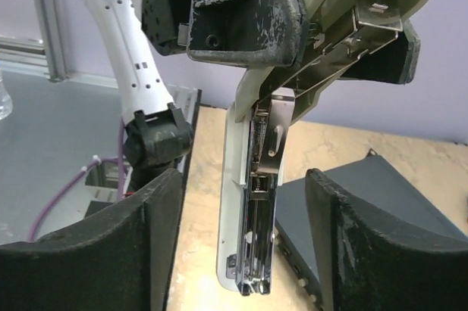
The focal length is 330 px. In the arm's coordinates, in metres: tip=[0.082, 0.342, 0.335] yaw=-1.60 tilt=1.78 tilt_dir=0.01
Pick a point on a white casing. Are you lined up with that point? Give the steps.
White casing: pixel (109, 7)
Going straight down, the gripper lands at: (241, 179)
Offset right in the picture ≈ -0.169 m
Offset up in the picture ≈ 0.329 m
Picture right, in the arm's axes = (cos(yaw), sin(yaw)) = (cos(-1.60), sin(-1.60)) = (-0.029, -1.000)
Picture up, in the arm's axes = (-sin(yaw), cos(yaw)) = (1.000, -0.029)
Move = offset right × picture right + offset up × picture up = -0.169 × (-0.029, -1.000) + 0.329 × (1.000, -0.029) = (0.334, 0.159) m
Target = tip + move = (0.082, 0.342) + (0.334, 0.159) = (0.416, 0.501) m
Length of the move = √(0.334² + 0.159²) = 0.370 m
Lined up (within 0.02 m)? 0.370 ≥ 0.02, so no
